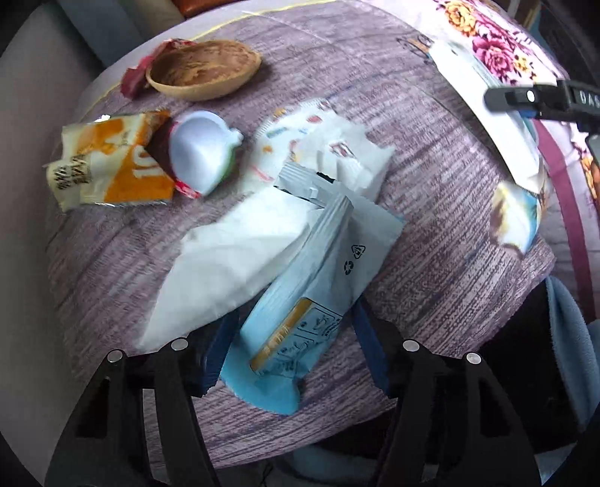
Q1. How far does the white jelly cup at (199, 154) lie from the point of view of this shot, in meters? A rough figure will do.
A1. approx. 0.14 meters

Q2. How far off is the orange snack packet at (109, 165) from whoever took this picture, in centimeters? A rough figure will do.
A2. approx. 9 centimeters

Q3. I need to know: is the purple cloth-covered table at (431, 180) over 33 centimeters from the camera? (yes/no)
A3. no

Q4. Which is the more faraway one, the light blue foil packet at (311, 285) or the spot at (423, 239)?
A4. the spot at (423, 239)

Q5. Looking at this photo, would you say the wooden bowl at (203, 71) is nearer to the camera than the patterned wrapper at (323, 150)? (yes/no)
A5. no

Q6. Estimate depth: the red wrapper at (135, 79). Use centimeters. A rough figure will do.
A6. approx. 14 centimeters

